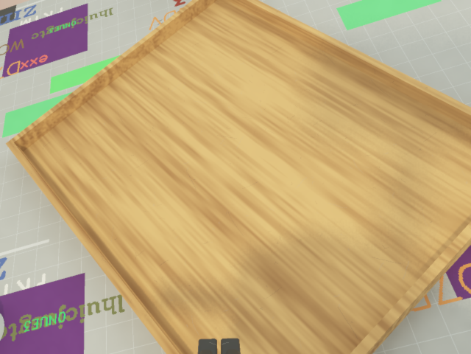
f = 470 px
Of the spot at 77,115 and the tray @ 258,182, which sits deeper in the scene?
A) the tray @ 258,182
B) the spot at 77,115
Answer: B
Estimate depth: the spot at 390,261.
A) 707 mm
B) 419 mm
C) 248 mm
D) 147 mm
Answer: C
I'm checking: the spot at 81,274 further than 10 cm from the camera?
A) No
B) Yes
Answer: B
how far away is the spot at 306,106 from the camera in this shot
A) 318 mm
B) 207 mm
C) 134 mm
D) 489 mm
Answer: A
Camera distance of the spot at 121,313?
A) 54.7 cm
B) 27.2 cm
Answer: B
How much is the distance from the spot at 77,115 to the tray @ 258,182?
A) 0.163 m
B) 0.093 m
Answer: A
